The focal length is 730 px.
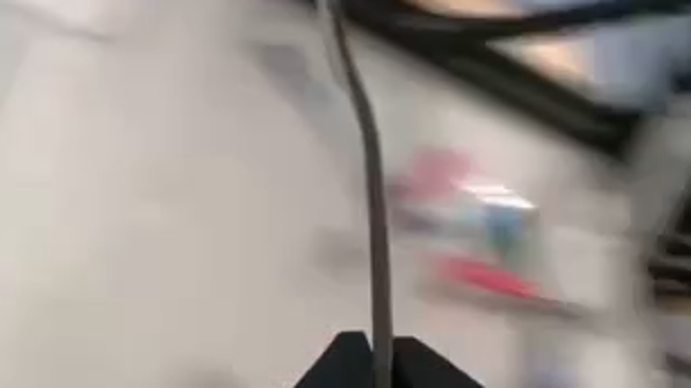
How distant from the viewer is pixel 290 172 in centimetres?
51.8

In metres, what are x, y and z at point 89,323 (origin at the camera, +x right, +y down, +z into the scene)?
(-0.138, 0.070, 0.383)

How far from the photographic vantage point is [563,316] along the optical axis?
571 millimetres

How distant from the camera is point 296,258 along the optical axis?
47.4 centimetres

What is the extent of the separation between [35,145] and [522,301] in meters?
0.361

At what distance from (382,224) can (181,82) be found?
0.575 ft

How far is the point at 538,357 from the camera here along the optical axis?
0.528 m

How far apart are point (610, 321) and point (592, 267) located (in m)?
0.052

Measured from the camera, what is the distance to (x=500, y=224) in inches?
23.61

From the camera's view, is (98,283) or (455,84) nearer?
(98,283)

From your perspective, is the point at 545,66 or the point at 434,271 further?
the point at 545,66

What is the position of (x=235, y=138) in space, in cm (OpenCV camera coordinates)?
(-7.7, -3.8, 51.2)

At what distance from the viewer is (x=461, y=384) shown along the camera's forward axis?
3.43 inches

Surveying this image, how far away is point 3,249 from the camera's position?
38.6 centimetres

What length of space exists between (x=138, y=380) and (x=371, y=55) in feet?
1.232

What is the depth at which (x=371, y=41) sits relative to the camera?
2.190ft

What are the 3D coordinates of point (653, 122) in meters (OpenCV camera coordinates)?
(0.302, -0.069, 0.737)

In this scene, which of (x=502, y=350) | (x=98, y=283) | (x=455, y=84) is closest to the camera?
(x=98, y=283)

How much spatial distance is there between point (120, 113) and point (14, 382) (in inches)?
7.63

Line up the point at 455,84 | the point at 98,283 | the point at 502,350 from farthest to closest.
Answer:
the point at 455,84, the point at 502,350, the point at 98,283

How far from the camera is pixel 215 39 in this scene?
565 millimetres

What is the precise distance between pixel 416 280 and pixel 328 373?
1.408 feet
